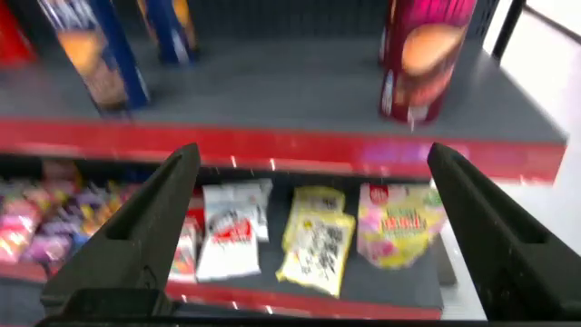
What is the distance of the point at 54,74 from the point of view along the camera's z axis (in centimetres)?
49.0

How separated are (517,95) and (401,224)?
11.87 inches

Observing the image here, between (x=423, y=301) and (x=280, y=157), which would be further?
(x=423, y=301)

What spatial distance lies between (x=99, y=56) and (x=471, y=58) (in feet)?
1.581

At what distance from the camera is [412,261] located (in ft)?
2.165

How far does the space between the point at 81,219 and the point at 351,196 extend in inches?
27.85

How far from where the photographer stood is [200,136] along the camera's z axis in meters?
0.337

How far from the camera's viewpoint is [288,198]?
808 millimetres

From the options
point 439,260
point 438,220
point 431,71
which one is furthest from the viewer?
point 439,260

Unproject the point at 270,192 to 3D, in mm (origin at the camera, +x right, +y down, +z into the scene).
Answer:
(-55, 72, 815)

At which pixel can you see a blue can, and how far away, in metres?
[91,54], 0.298 metres

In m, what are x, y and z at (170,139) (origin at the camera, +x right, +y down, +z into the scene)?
(-0.140, -0.030, 0.344)

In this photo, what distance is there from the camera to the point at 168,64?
19.11 inches

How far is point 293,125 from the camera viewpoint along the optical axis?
32.6 centimetres

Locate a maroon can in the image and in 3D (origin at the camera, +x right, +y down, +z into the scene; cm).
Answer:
(422, 54), at (11.6, -9.8, 26.4)

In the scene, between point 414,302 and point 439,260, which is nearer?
point 414,302

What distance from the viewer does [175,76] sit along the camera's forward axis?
45.0cm

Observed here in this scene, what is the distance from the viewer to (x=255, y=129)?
1.066 feet

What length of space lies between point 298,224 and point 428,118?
0.460m
